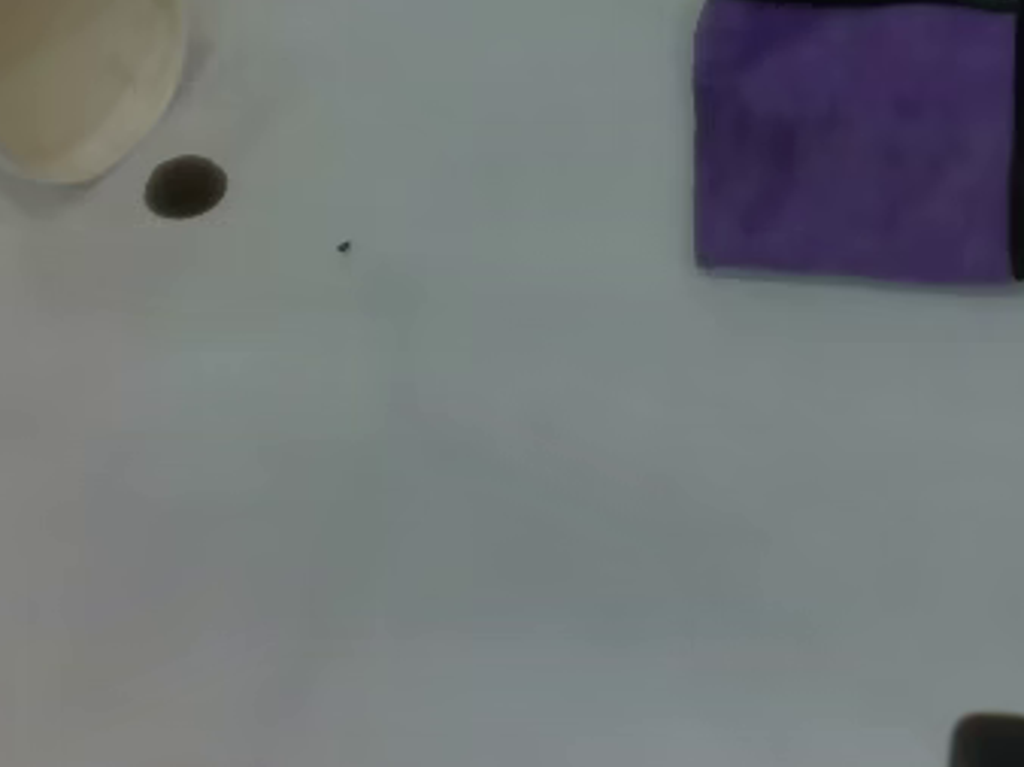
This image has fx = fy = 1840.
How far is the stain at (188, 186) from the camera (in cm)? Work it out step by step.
Actual size ≈ 2.6 cm
Endpoints: (146, 186), (225, 186)
Size in pixels = 225 - 146 = 79 px
Depth = focal length · actual size / size in pixels = 1840 · 2.6 / 79 = 60.6 cm
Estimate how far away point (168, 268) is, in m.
0.588
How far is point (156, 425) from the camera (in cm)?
55.7
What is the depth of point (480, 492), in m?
0.537
